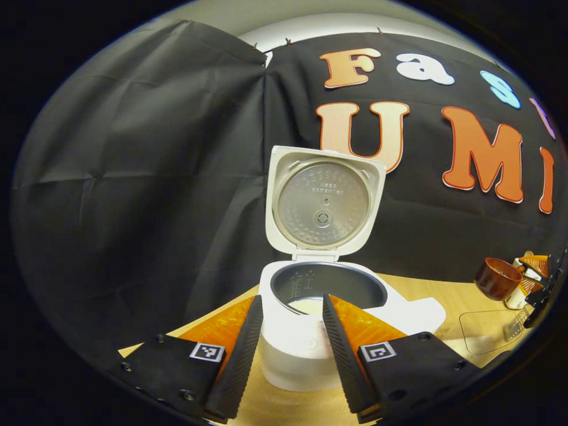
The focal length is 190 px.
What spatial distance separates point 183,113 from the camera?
485mm

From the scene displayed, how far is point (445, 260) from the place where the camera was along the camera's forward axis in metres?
0.444

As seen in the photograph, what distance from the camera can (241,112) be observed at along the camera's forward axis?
0.686m

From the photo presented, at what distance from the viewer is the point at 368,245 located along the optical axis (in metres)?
0.584

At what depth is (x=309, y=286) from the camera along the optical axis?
38.9 cm

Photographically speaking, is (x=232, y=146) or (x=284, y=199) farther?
(x=232, y=146)

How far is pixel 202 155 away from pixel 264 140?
310mm

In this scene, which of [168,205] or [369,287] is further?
[168,205]

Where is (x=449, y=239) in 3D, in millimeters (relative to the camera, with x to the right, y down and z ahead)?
(525, 93, 427)

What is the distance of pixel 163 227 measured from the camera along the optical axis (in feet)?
1.636

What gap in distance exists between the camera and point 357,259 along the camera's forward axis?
61.7 centimetres

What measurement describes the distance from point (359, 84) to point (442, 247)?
69.8cm

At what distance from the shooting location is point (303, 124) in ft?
2.258

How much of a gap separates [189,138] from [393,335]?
693mm

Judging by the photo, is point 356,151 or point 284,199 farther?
point 356,151

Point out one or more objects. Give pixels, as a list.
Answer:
- tabletop [445, 296]
- rice cooker [320, 332]

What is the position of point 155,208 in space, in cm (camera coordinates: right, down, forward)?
(-38.4, -1.7, 47.4)

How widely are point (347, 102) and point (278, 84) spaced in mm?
427
